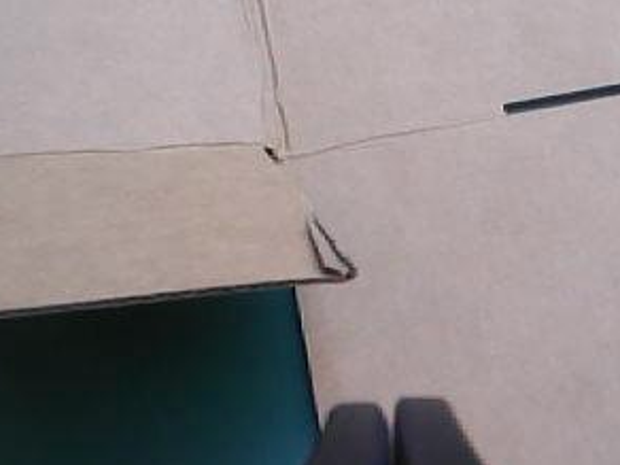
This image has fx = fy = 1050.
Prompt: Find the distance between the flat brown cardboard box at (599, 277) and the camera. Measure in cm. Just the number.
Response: 23.8

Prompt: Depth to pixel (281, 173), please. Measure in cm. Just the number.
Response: 24.9

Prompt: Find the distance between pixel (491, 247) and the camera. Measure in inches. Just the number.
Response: 9.5

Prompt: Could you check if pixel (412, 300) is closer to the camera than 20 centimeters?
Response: no

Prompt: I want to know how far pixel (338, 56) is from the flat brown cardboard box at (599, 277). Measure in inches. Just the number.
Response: 3.3

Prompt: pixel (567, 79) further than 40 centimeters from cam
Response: no

